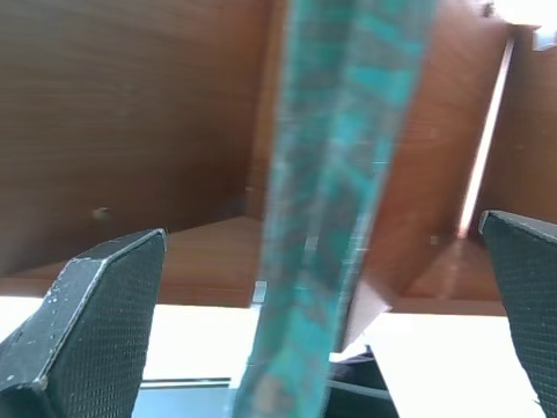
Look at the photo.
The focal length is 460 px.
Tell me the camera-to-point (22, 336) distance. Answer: 2.5 inches.
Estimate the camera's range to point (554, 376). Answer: 3.1 inches.
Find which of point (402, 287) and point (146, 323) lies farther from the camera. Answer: Point (402, 287).
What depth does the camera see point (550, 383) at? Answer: 3.1 inches.
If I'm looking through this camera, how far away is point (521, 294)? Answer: 3.5 inches.
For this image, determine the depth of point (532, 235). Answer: 3.4 inches.
